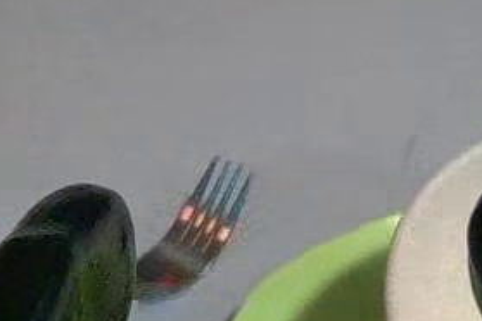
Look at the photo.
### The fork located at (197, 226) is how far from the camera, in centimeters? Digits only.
26.8

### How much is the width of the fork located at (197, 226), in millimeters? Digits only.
22

